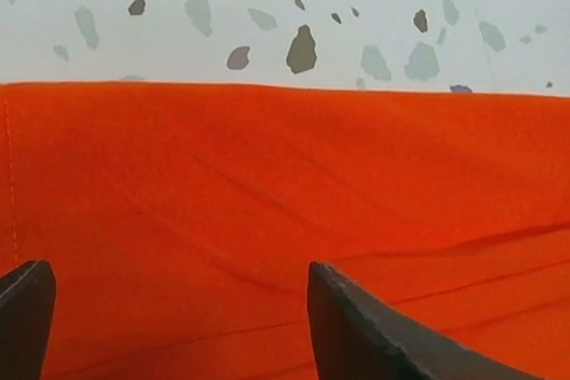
> Give the horizontal offset in the image from the fingertips to the orange cloth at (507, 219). Report lengths in centimetres.
15.1 centimetres right.
> How far does the hand have to reach forward to get level with the orange cloth (centimetres)?
Roughly 8.6 centimetres.
